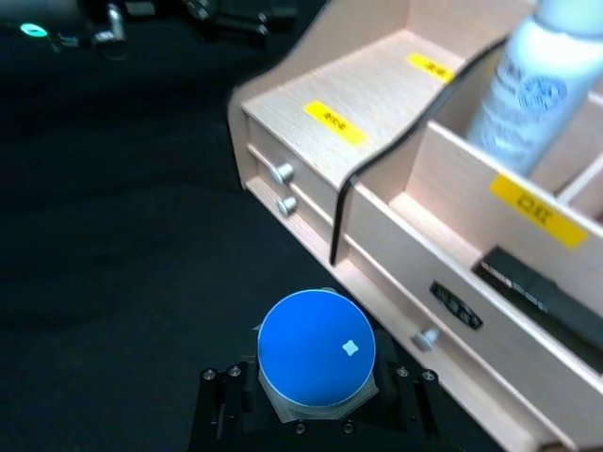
The surface at [591, 354] further away than the surface at [77, 411]?
[A] No
[B] Yes
[A] No
Would you say the surface at [185, 428] or the surface at [113, 82] is farther from the camera?
[A] the surface at [185, 428]
[B] the surface at [113, 82]
[B] the surface at [113, 82]
Tell me if the surface at [92, 288] is beyond 0.1 m from the camera.
[A] Yes
[B] No
[A] Yes
between the surface at [515, 275] and the surface at [289, 148] which is further from camera
[A] the surface at [515, 275]
[B] the surface at [289, 148]
[B] the surface at [289, 148]
